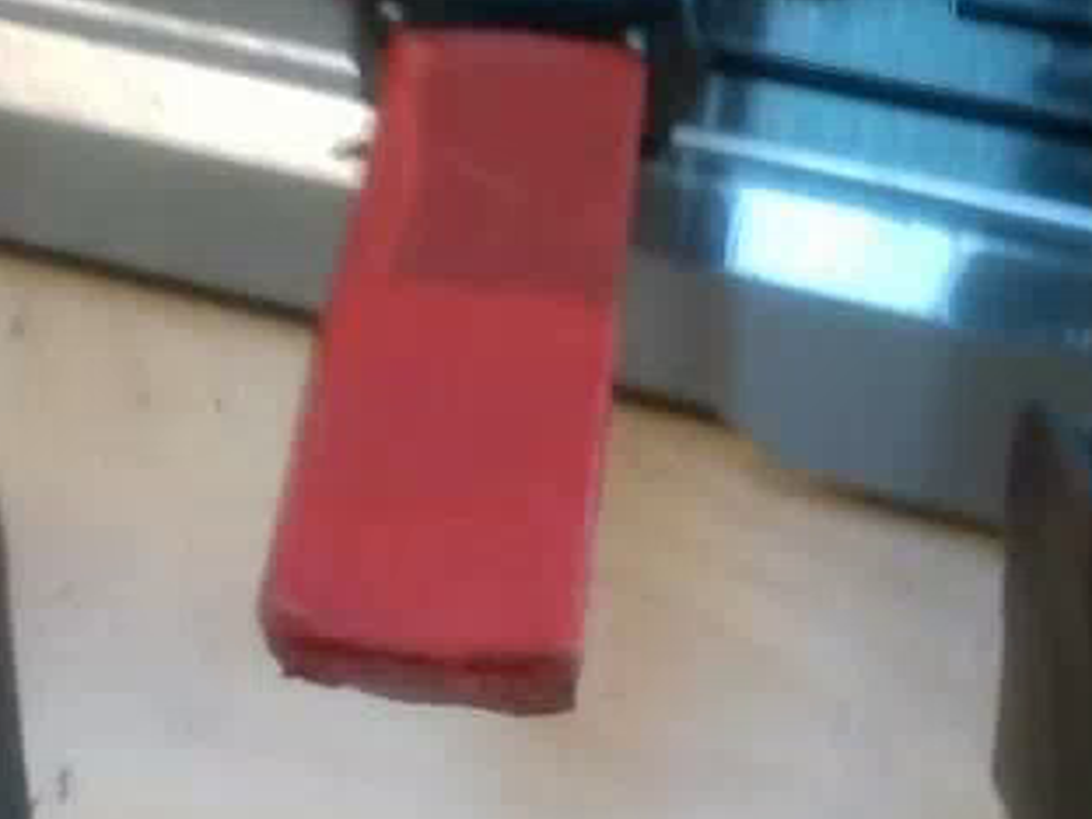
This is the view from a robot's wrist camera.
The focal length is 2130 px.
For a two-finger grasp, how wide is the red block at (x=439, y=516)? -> 2.0 cm
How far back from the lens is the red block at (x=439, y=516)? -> 13.8 cm
